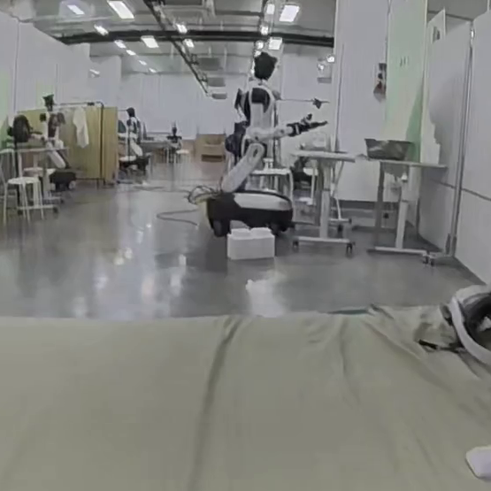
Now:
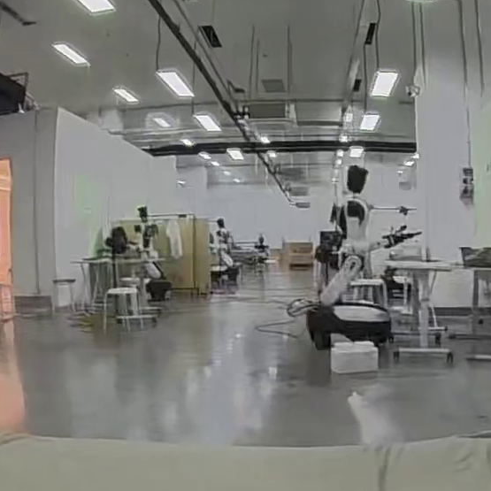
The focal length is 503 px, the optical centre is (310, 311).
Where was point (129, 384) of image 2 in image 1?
[31, 275]
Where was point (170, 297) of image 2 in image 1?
[75, 187]
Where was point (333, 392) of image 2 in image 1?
[229, 278]
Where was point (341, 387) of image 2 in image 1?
[237, 274]
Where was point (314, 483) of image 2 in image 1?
[158, 351]
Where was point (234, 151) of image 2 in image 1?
[149, 39]
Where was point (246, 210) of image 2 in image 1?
[160, 101]
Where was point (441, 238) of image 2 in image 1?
[349, 130]
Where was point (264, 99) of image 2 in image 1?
out of view
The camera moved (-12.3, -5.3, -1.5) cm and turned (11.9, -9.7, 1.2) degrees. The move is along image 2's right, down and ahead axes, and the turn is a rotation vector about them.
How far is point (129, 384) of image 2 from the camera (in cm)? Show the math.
Match in image 1: (31, 275)
Lens distortion: too large to triangulate
Depth by eye ≈ 336.3 cm
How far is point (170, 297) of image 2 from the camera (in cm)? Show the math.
Match in image 1: (75, 187)
Lens distortion: too large to triangulate
Depth by eye ≈ 709.9 cm
